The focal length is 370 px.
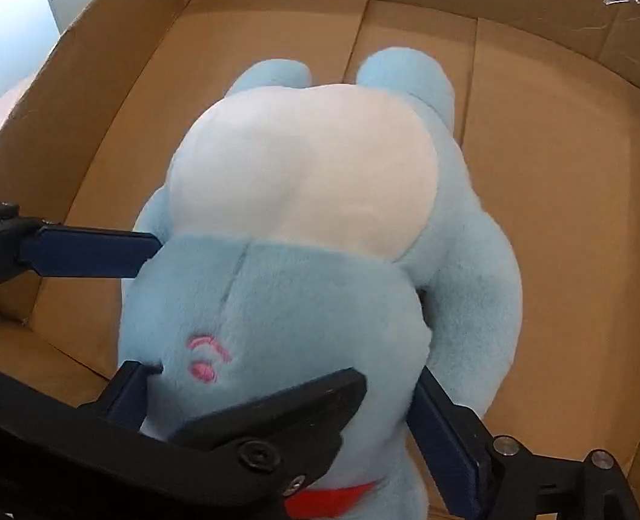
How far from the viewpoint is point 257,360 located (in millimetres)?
86

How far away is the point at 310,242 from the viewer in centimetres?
9.9

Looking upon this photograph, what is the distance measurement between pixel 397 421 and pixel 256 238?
0.06m

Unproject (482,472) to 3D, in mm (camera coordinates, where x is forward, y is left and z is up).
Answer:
(65, -36, -45)

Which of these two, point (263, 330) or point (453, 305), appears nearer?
point (263, 330)

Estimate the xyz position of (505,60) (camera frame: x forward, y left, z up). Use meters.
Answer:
(0.206, -0.130, 0.133)

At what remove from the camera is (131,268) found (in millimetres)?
122

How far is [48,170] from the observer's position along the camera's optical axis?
0.19 m

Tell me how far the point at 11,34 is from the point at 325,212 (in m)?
1.57

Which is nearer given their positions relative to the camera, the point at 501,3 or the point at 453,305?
the point at 453,305

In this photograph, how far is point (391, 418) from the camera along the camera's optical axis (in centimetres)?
9.5

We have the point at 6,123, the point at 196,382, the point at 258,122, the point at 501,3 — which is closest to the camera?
the point at 196,382

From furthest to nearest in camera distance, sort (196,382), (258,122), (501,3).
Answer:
(501,3), (258,122), (196,382)

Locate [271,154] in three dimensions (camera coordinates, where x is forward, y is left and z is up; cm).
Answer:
(10.3, 1.3, 3.0)

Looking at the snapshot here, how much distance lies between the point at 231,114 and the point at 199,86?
5.44 inches

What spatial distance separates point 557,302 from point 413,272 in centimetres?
11.0

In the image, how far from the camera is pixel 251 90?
118 millimetres

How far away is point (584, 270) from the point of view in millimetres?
164

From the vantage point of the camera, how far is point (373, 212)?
0.333 ft

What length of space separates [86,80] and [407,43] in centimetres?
21.8

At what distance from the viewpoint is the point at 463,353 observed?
0.11 metres

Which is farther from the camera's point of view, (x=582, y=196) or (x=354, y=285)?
(x=582, y=196)
